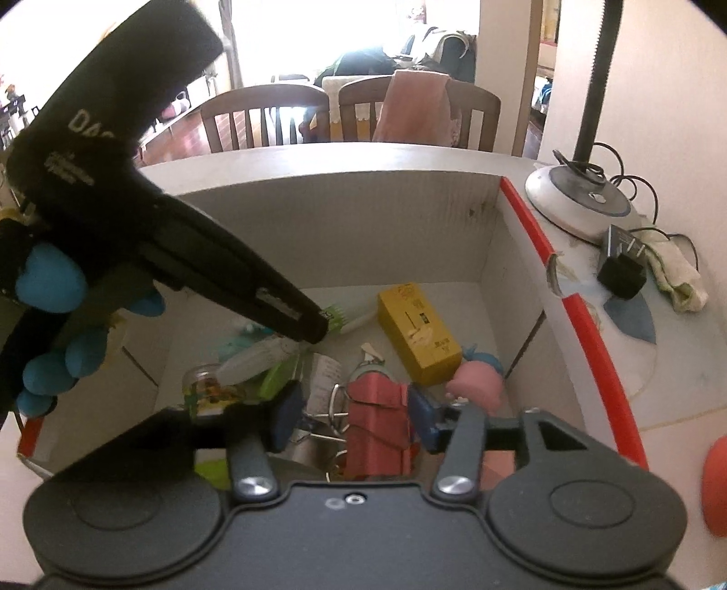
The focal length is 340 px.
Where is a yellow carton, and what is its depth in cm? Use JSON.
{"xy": [430, 353], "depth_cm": 20.6}
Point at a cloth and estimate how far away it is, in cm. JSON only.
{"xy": [415, 111], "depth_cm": 79.0}
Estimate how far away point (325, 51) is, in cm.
312.6
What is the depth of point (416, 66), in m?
1.406
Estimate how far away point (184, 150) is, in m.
2.586
